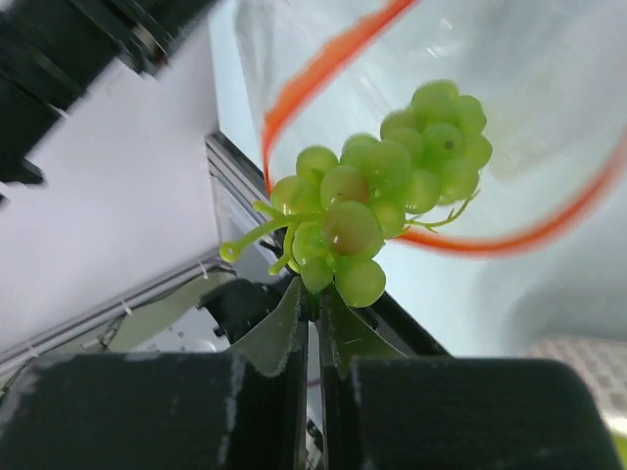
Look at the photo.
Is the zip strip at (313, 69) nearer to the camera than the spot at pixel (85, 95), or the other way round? spot at pixel (85, 95)
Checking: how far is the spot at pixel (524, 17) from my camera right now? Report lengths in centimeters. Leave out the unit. 19.2
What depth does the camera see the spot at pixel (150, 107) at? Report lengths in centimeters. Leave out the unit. 53.0
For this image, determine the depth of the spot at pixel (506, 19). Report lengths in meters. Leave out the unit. 0.199
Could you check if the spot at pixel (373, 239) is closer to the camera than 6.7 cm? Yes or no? no
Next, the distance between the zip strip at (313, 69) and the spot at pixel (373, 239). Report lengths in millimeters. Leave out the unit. 254
